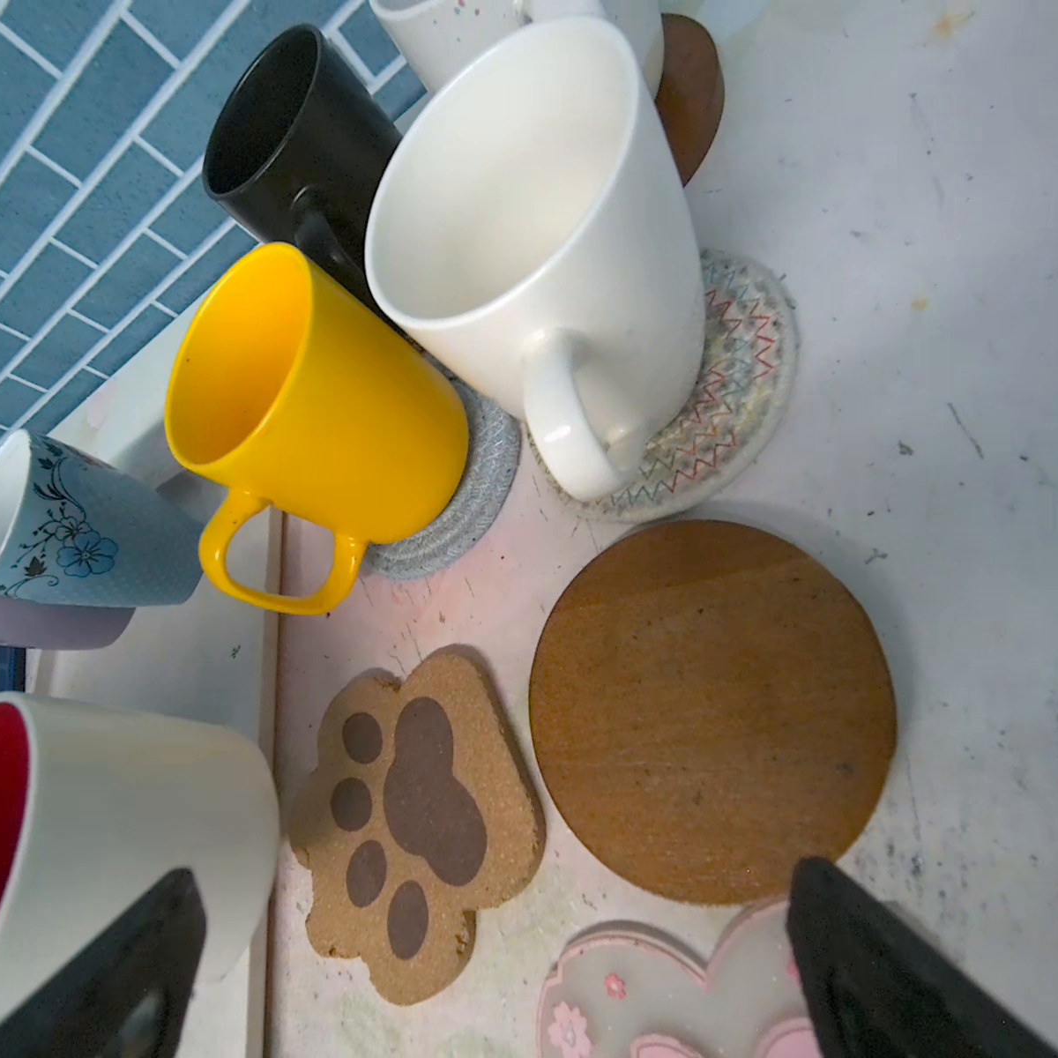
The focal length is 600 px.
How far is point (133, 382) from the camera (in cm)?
53.2
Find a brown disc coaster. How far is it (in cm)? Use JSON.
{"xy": [712, 707], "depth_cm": 18.1}
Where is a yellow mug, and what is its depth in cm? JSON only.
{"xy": [312, 413], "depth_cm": 19.5}
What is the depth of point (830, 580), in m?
0.172
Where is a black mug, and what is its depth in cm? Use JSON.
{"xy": [301, 148], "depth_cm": 24.1}
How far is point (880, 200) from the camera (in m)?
0.204
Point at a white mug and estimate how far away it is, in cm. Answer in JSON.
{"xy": [71, 799], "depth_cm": 16.7}
